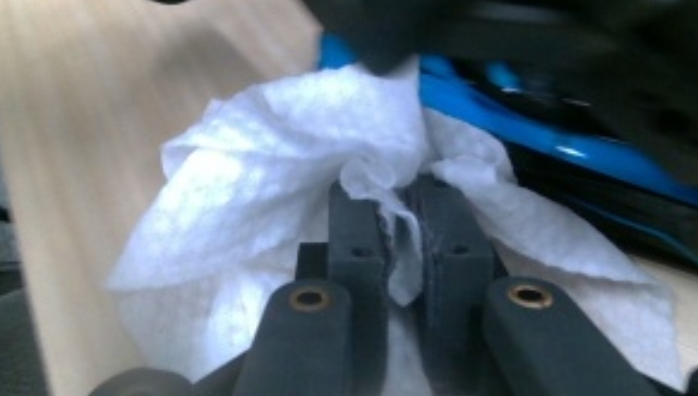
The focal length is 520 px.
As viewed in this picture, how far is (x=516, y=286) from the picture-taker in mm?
65

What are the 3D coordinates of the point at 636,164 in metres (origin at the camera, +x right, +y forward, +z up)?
(0.050, 0.091, 0.006)

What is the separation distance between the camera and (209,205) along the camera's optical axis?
93 mm

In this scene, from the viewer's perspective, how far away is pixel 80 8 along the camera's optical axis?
0.18m

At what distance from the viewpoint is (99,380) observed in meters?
0.11

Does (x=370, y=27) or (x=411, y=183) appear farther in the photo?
(x=411, y=183)

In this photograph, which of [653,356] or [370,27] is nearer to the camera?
[370,27]

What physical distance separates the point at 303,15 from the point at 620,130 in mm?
105

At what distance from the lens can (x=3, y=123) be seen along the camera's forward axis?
0.15 m

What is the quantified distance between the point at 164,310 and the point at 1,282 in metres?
0.27

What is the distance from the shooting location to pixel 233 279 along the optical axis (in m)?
0.09

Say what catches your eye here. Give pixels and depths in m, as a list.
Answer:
- car (579, 152): 0.094 m
- crumpled white wipe (245, 186): 0.091 m

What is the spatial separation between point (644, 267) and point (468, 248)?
0.05 meters

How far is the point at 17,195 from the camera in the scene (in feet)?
0.46

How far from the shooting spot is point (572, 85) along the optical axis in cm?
7.7

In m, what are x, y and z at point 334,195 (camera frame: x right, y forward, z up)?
(-0.002, 0.087, 0.000)

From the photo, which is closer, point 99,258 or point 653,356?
point 653,356

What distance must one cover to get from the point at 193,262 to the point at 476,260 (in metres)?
0.05
